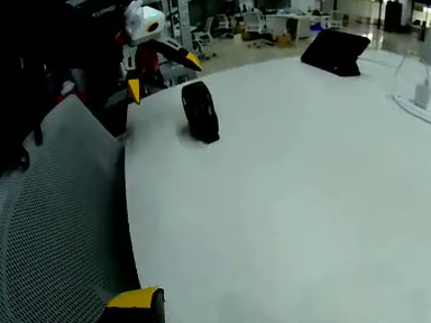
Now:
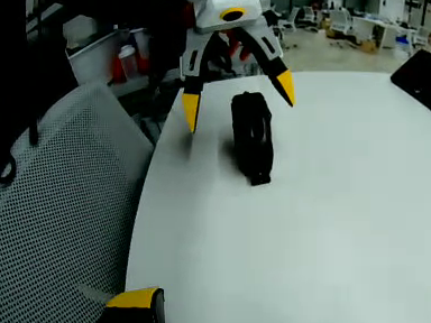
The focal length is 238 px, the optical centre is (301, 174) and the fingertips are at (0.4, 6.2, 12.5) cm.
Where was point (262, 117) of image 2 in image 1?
[206, 94]
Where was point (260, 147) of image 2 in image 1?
[208, 118]
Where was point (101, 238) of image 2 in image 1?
[96, 224]
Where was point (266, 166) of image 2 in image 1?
[214, 129]
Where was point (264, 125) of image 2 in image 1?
[208, 99]
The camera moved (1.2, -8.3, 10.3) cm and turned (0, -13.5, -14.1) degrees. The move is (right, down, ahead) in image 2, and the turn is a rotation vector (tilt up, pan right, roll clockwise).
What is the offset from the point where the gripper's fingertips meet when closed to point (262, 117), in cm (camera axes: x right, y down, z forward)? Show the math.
Match in image 1: (206, 94)
Lens distortion: too large to triangulate
Estimated depth ≈ 28.6 cm
Right of the camera ≈ -4.8 cm
Down from the camera ≈ -7.1 cm
From the fingertips = (right, down, depth) − fingertips = (-4.8, -7.1, 28.6) − (0.4, 6.2, 12.5) = (-5.2, -13.3, 16.1) cm
Between the fingers? no
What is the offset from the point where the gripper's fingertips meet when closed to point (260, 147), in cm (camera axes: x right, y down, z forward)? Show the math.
Match in image 1: (208, 118)
Lens distortion: too large to triangulate
Estimated depth ≈ 27.7 cm
Right of the camera = (x − centre x) × depth ÷ focal length = (260 − 301) × 27.7 ÷ 238 = -4.8 cm
Down from the camera = (y − centre y) × depth ÷ focal length = (147 − 174) × 27.7 ÷ 238 = -3.1 cm
From the fingertips = (right, down, depth) − fingertips = (-4.8, -3.1, 27.7) − (0.4, 6.2, 12.5) = (-5.2, -9.3, 15.2) cm
Between the fingers? no
